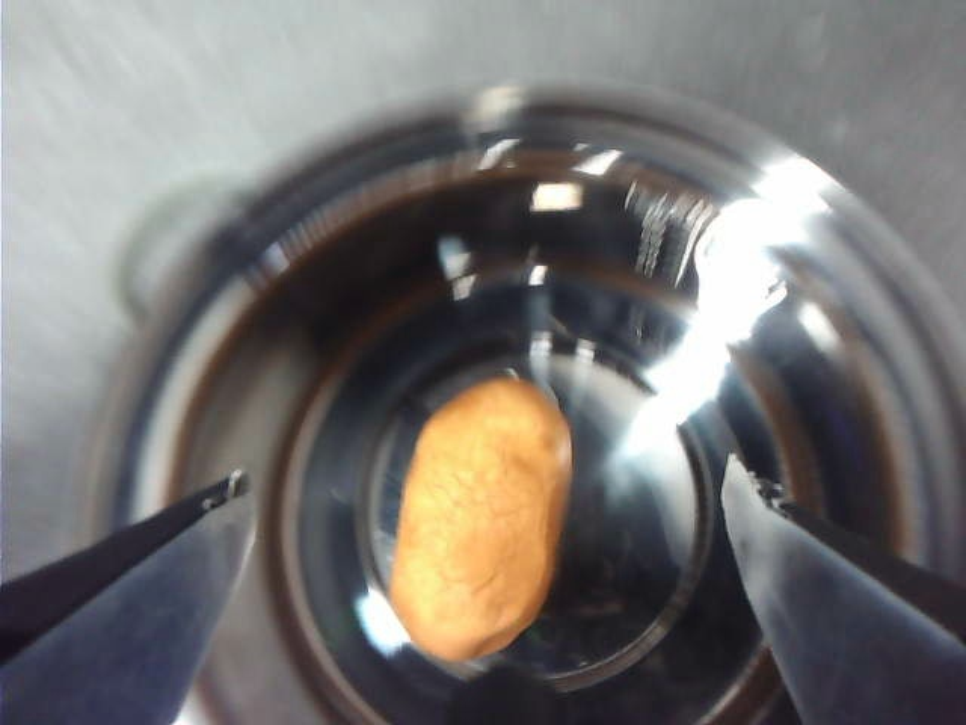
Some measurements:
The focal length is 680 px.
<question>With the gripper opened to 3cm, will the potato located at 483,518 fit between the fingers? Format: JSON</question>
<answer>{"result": false}</answer>
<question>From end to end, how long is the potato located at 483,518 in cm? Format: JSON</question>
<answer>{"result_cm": 8.8}</answer>
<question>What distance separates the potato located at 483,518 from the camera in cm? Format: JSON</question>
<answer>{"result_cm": 19.8}</answer>
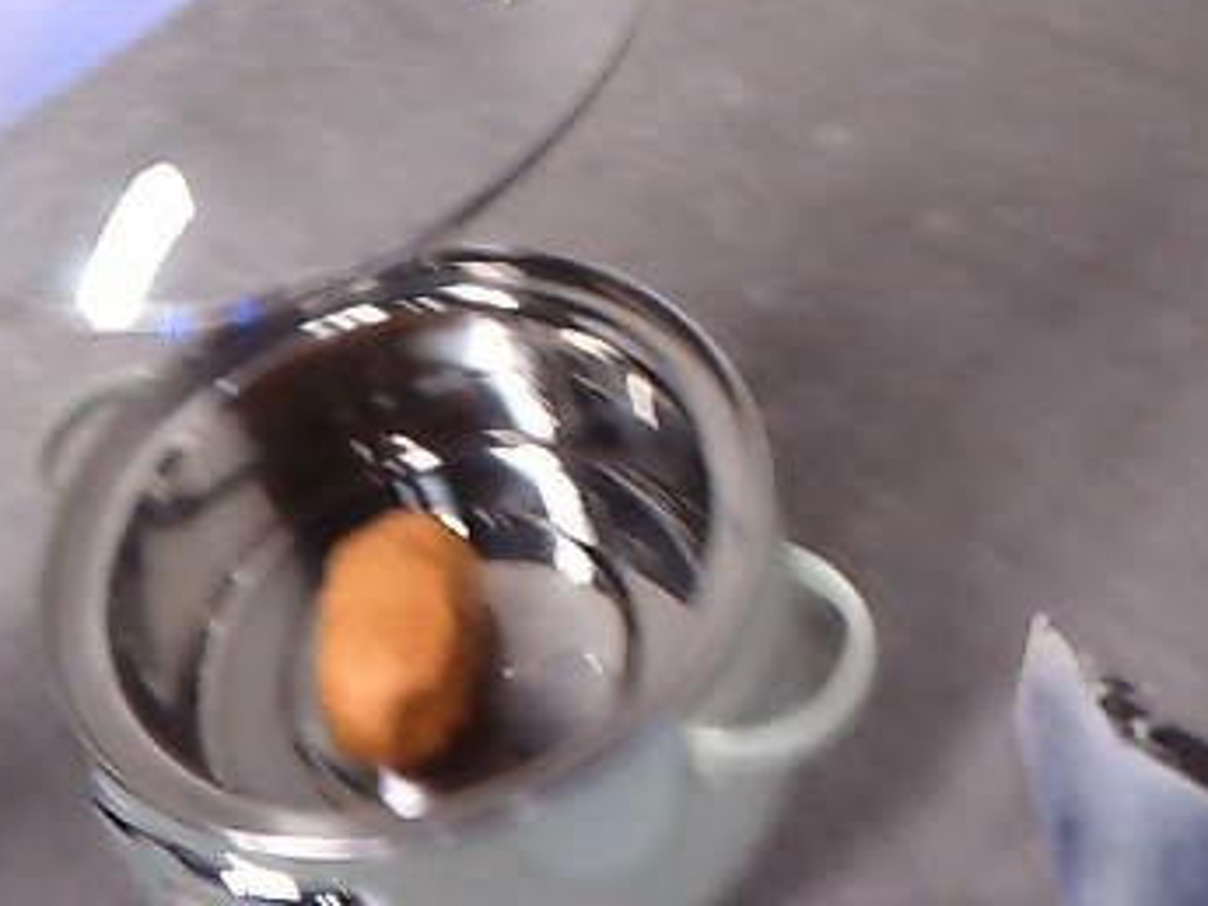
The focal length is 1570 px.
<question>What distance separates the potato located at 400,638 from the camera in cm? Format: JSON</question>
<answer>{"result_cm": 50.5}</answer>
